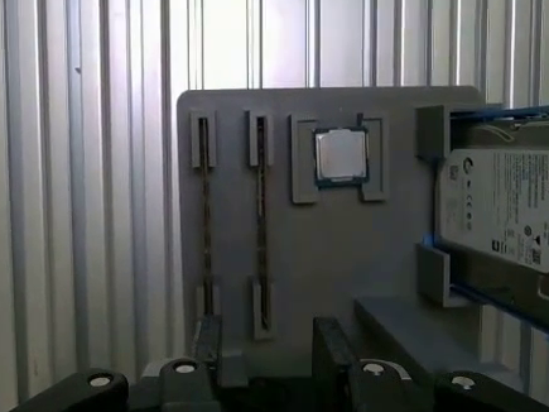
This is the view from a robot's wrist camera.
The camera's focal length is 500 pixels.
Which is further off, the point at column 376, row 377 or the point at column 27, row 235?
The point at column 27, row 235.
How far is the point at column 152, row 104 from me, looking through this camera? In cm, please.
About 32.0 centimetres.
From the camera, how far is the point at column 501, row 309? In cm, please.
About 28.5 centimetres.
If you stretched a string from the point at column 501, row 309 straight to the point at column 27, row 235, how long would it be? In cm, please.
About 29.0 centimetres.
